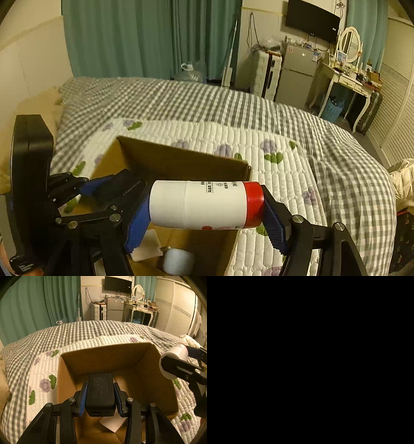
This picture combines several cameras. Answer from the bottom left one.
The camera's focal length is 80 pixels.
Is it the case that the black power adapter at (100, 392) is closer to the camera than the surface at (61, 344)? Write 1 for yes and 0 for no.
1
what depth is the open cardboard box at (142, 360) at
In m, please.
0.216m
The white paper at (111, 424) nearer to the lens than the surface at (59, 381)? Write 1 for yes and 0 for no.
0
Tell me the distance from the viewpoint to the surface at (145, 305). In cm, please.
145.7cm
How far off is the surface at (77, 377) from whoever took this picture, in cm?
22.9cm
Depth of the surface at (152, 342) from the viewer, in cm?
32.8cm
